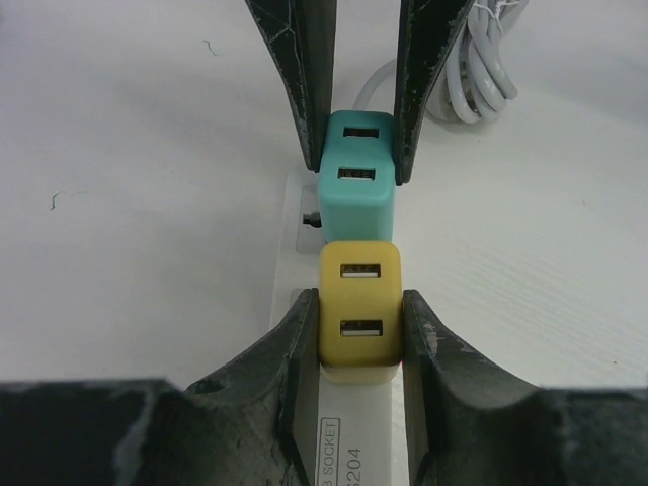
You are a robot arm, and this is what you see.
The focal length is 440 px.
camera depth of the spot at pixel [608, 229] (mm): 230
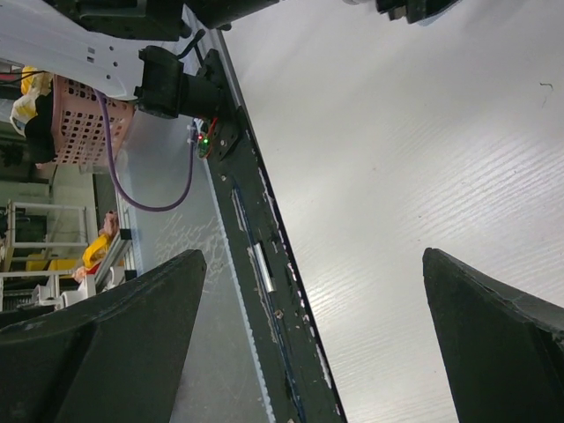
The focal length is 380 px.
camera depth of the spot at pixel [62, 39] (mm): 441
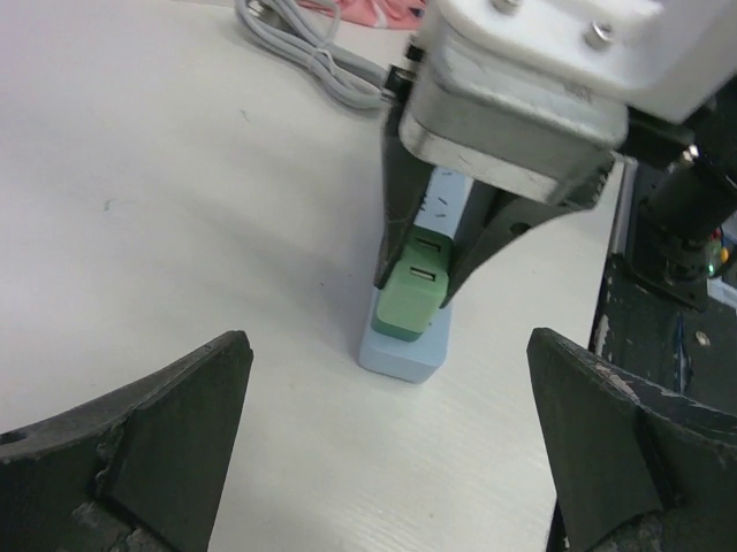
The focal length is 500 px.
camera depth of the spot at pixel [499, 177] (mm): 111
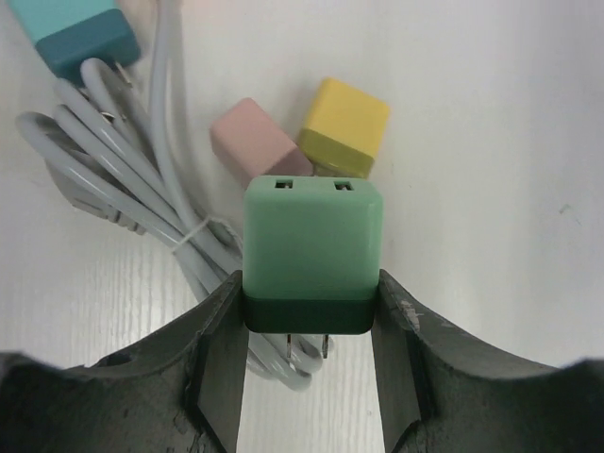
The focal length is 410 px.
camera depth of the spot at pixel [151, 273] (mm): 207
